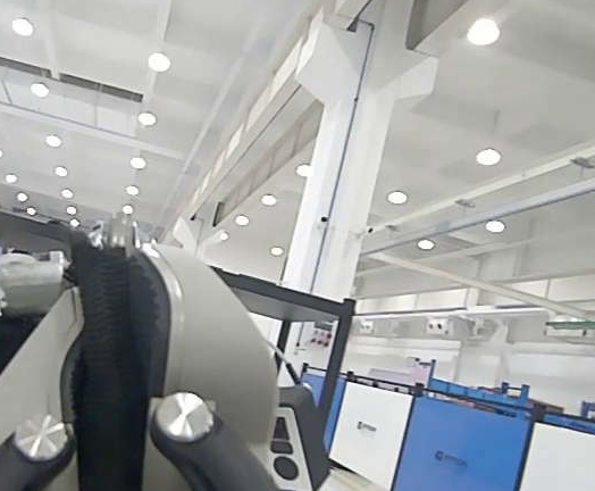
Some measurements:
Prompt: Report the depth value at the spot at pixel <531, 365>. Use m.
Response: Roughly 5.79 m.

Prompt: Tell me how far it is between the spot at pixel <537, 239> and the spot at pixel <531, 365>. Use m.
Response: Roughly 1.23 m.

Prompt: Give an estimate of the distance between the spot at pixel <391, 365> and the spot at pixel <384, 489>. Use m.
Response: Roughly 1.36 m.

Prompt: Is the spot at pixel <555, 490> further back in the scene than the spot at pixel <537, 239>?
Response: No.

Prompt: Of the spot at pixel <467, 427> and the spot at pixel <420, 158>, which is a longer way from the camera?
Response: The spot at pixel <420, 158>.

